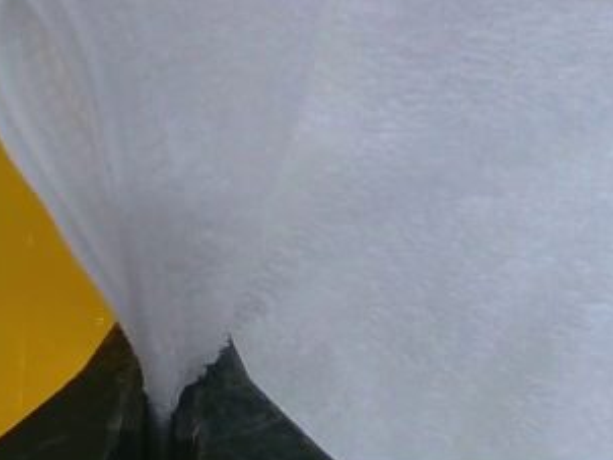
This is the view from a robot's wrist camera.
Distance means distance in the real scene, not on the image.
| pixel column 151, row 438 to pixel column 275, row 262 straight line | 0.09m |
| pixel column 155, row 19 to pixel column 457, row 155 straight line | 0.08m |
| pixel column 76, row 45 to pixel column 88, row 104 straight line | 0.01m |
